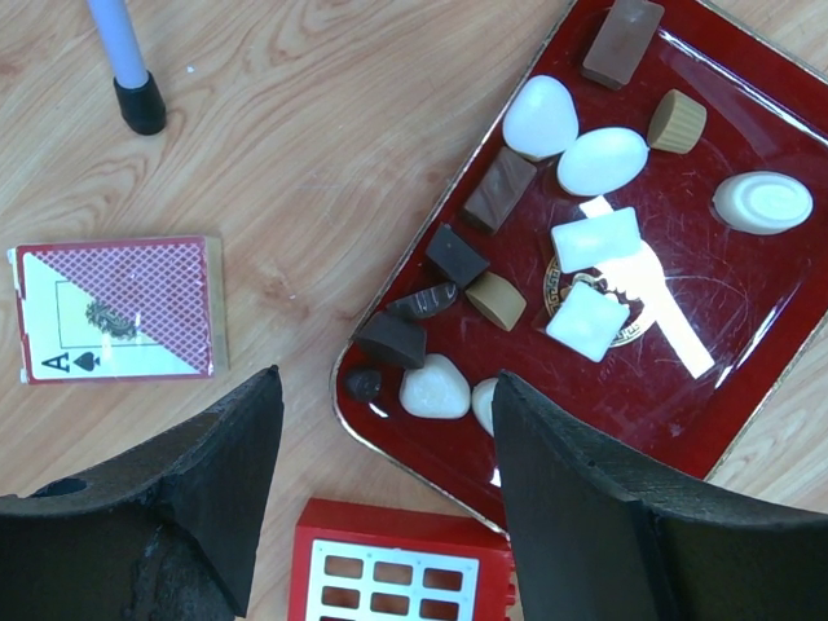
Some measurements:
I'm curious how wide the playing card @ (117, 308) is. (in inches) 2.5
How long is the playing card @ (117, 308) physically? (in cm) 9.5
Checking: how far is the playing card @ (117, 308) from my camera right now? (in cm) 25.4
